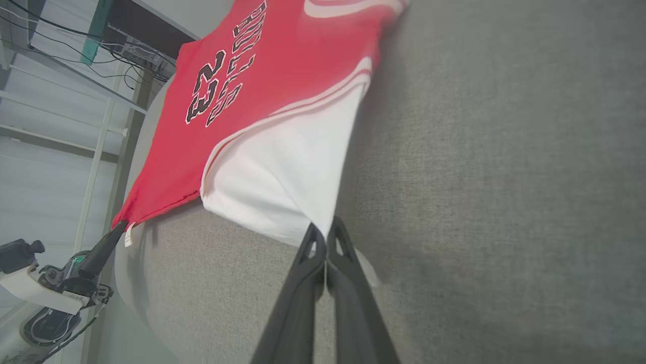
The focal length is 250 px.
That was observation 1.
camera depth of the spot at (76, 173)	150.7 cm
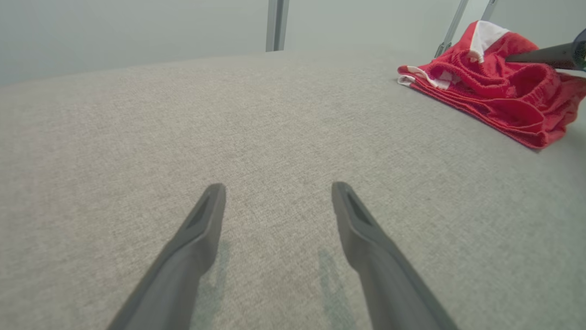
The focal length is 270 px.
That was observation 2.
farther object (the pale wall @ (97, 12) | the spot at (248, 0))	the spot at (248, 0)
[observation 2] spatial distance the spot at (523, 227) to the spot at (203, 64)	32.0 cm
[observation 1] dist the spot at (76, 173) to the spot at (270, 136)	201.9 cm
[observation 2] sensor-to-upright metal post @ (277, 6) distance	67.7 cm
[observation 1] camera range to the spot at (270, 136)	16.3 cm
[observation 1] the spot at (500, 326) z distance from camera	9.2 cm
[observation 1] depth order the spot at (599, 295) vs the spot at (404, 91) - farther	the spot at (404, 91)
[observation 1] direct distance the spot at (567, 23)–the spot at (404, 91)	7.0 cm
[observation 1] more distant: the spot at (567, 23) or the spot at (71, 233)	the spot at (71, 233)
